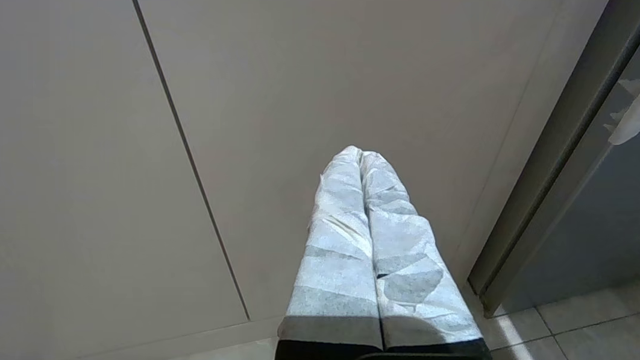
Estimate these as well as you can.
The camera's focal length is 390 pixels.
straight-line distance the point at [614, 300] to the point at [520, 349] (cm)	29
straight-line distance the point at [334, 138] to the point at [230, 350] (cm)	62
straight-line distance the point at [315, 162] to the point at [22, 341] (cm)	62
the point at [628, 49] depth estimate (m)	0.45
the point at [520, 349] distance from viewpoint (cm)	87
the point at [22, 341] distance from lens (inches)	27
